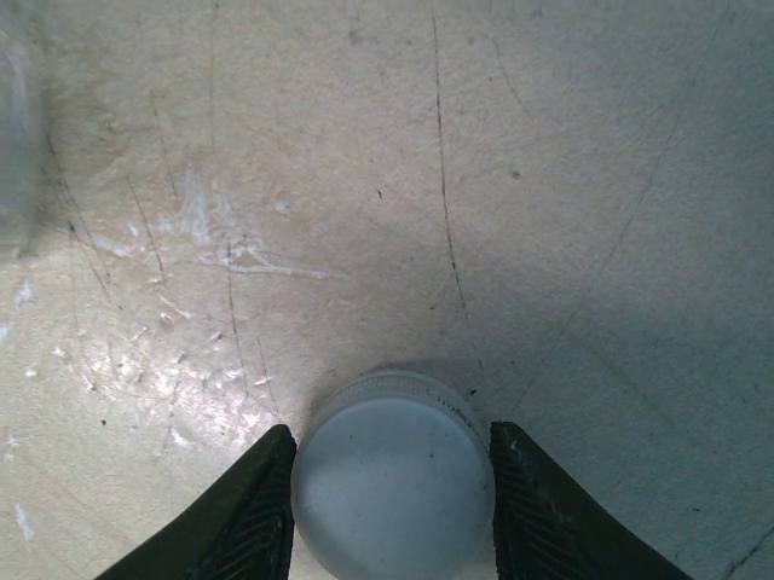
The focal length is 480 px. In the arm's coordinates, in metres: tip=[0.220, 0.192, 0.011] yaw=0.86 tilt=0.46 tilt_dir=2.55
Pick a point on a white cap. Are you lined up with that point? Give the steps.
White cap: pixel (393, 496)
Where the gripper would land: (394, 448)
Gap right in the image: about 0.000 m
Gap up in the image: about -0.005 m
Image right, in the arm's axes = (cos(yaw), sin(yaw)) = (cos(0.86), sin(0.86)) = (0.652, 0.758)
Image up, in the arm's axes = (-sin(yaw), cos(yaw)) = (-0.758, 0.652)
Move = gap right * image right + gap up * image up = 0.000 * (0.652, 0.758) + (-0.005) * (-0.758, 0.652) = (0.004, -0.003) m
Target = tip + move = (0.220, 0.192) + (0.004, -0.003) = (0.224, 0.189) m
Length of the move = sqrt(0.004^2 + (-0.003)^2) = 0.005 m
Lined up (within 0.02 m)? 0.005 < 0.02, so yes
